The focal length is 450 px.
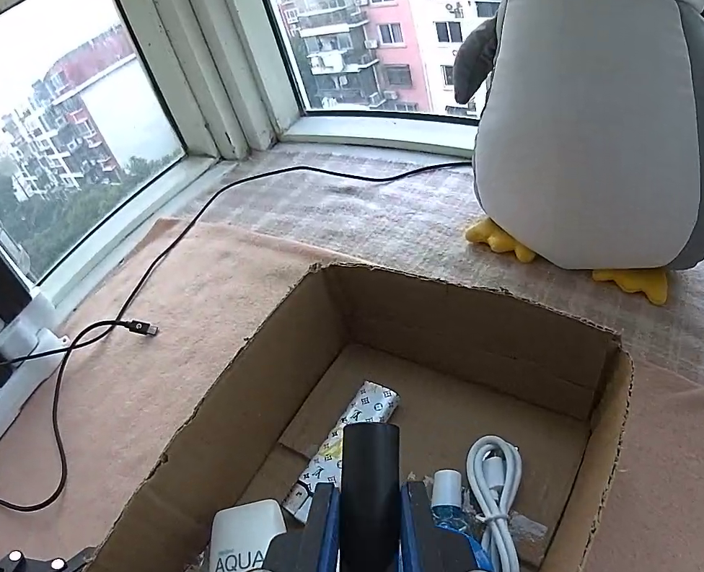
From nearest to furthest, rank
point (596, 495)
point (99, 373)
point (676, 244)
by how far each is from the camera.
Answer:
point (596, 495) < point (676, 244) < point (99, 373)

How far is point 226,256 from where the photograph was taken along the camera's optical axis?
39.2cm

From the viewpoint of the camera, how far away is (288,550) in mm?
83

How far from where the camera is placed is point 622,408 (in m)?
0.140

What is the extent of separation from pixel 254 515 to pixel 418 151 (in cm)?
38.2

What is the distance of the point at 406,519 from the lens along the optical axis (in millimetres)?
91

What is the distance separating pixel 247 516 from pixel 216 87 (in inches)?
19.01

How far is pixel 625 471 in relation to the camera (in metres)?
0.177

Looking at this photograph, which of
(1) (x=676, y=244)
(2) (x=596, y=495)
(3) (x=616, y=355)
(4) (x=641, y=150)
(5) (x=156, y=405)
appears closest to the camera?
(2) (x=596, y=495)

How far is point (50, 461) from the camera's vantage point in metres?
0.272

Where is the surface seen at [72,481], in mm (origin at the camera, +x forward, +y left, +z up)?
(254, 206, -129)

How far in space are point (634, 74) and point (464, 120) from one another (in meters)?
0.251

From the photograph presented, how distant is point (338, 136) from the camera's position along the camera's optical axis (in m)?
0.497

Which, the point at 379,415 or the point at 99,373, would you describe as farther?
the point at 99,373

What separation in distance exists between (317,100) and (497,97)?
1.061 feet

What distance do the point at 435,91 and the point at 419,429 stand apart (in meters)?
0.358

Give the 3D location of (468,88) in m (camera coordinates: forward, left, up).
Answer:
(0.298, -0.082, 0.149)

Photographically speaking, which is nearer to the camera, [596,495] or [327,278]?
[596,495]

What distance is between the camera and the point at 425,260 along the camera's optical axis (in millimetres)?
327

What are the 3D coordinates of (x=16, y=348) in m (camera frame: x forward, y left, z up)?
(0.323, 0.310, -0.038)

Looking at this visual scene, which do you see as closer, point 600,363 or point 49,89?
point 600,363

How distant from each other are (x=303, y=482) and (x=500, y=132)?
24.0 centimetres

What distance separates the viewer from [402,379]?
0.245m
